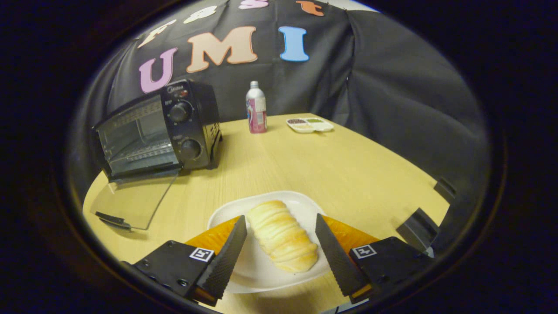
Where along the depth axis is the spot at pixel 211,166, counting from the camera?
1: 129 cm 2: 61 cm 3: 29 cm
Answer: 3
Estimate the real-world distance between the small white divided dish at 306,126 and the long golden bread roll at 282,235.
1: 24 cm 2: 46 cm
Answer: 2
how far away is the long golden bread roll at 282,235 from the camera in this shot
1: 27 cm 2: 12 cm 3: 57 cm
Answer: 2
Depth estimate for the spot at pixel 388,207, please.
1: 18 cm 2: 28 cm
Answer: 1
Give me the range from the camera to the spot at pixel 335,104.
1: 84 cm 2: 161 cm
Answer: 1
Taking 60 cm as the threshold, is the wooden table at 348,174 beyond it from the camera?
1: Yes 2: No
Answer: 2
